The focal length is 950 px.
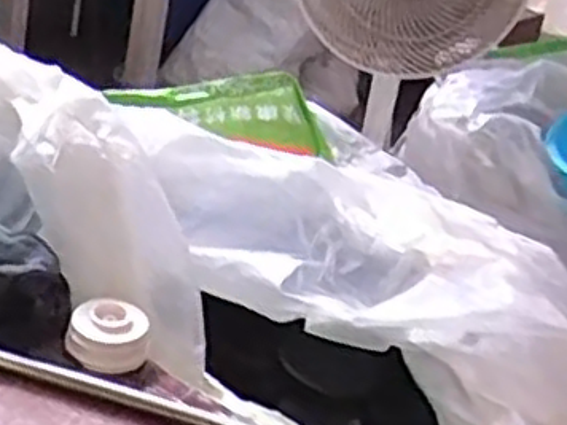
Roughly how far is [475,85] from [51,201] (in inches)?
48.56

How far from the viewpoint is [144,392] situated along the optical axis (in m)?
0.731

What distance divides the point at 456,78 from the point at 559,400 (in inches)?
44.62

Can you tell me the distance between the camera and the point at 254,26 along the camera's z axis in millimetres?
2898

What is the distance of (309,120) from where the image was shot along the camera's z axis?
1.203 m

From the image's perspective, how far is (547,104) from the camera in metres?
1.964

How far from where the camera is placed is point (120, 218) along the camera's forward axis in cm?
84.5

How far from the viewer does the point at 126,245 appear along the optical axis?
0.849m

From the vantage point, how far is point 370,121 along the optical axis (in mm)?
1700

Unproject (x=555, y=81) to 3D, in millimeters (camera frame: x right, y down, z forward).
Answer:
(566, -277, 2033)

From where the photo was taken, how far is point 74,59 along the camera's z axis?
93.07 inches

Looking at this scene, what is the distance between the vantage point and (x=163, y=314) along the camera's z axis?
865 millimetres

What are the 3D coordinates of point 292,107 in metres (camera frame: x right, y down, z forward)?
(0.010, -0.135, 1.206)

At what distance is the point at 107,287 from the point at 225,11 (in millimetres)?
2172

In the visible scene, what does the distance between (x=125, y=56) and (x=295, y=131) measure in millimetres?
1289

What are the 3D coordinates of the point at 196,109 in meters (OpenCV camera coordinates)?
(-0.111, -0.133, 1.202)

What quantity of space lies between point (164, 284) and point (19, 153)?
0.177 metres
